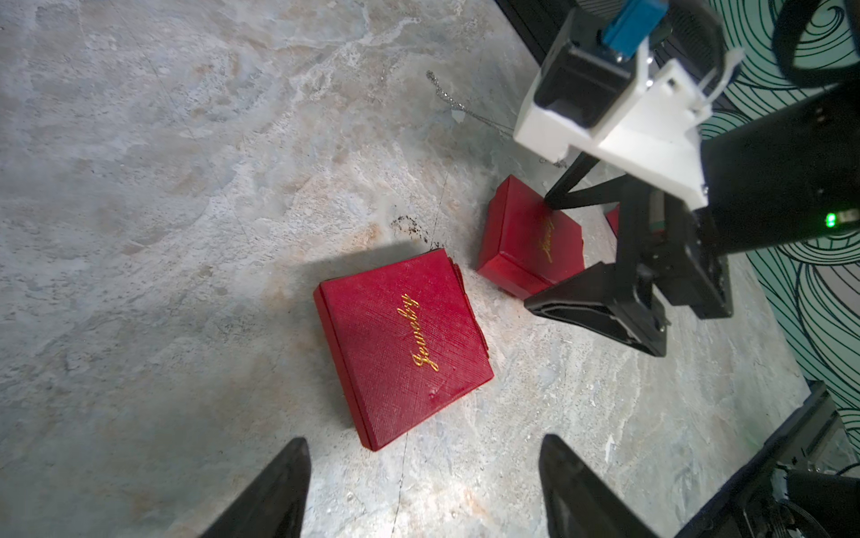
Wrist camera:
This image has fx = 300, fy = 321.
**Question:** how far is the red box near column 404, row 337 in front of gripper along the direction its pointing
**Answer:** approx. 75 millimetres

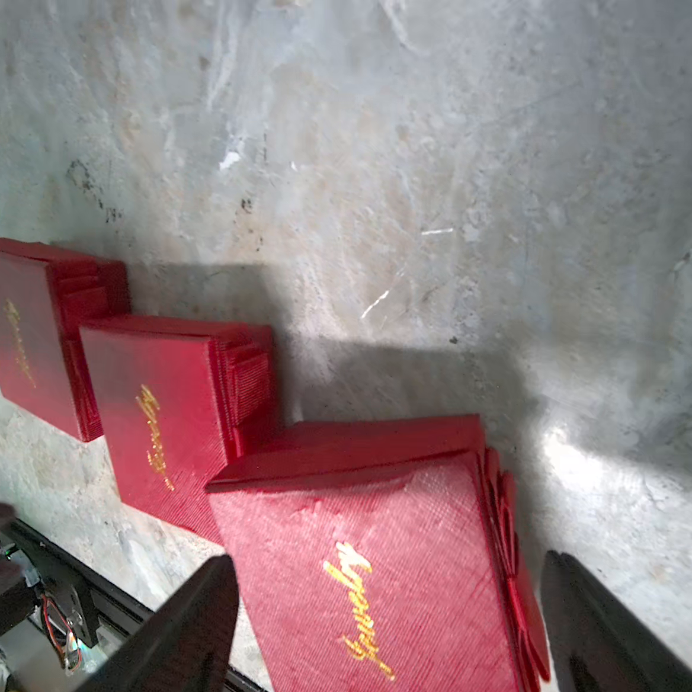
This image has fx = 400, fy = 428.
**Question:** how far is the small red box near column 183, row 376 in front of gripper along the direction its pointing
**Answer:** approx. 66 millimetres

